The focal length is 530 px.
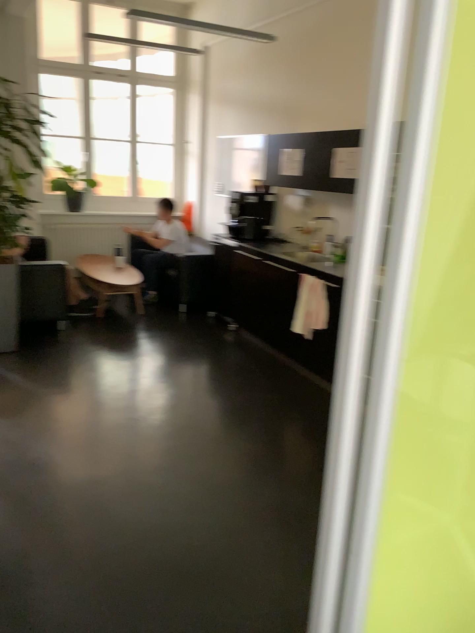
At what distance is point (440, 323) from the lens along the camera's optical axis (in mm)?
1125

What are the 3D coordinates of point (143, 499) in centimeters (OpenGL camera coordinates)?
(-45, -92, -255)

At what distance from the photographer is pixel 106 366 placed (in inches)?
164

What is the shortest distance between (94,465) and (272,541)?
3.48ft

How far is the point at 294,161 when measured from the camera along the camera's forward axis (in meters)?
4.58

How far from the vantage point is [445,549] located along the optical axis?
1431 mm

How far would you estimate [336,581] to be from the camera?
1256 millimetres

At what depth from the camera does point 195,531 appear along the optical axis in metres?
2.35

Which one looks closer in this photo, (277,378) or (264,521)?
(264,521)

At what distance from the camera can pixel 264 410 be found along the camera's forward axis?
3.56 meters

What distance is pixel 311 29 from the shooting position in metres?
4.45

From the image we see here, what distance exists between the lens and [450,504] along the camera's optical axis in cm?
135

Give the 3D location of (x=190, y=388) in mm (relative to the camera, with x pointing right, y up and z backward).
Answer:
(-337, -576, -3859)

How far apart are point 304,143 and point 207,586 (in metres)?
3.45

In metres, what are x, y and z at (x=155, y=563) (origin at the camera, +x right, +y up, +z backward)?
(-0.33, -1.04, -2.15)

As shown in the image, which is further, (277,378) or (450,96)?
(277,378)

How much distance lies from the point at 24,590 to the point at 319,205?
11.5ft

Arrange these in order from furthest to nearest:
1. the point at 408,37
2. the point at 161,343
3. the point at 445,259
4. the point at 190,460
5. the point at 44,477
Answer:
the point at 161,343, the point at 190,460, the point at 44,477, the point at 445,259, the point at 408,37

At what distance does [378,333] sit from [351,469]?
12.9 inches

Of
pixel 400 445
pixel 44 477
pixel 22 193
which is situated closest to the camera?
pixel 400 445

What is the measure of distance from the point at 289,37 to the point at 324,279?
2299 millimetres

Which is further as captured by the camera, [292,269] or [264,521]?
[292,269]

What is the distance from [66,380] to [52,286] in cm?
127
